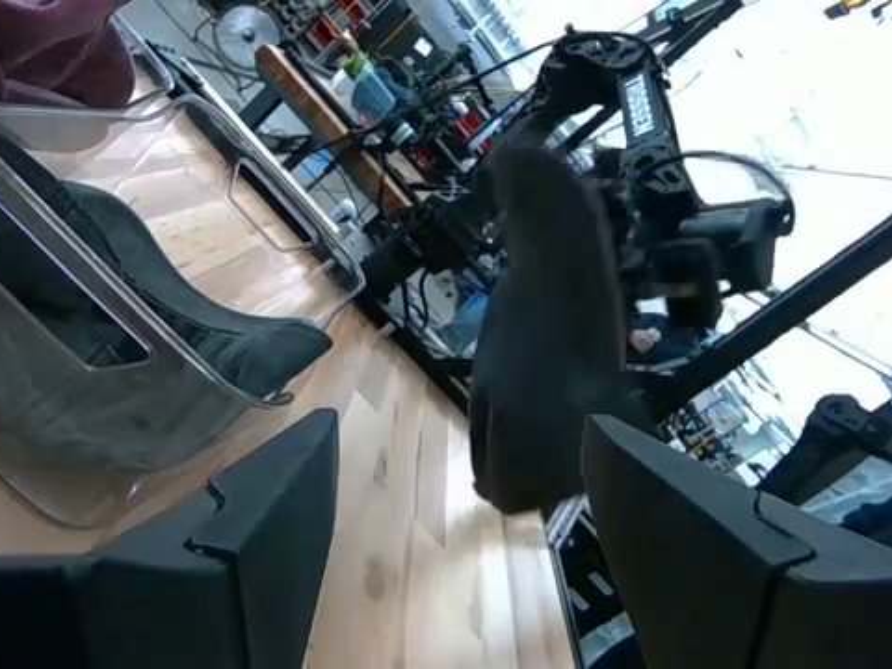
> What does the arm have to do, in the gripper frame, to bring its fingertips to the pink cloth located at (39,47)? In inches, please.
left by 6.7 inches; up by 3.4 inches; forward by 7.0 inches
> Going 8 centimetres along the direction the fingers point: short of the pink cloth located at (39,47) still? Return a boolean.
true
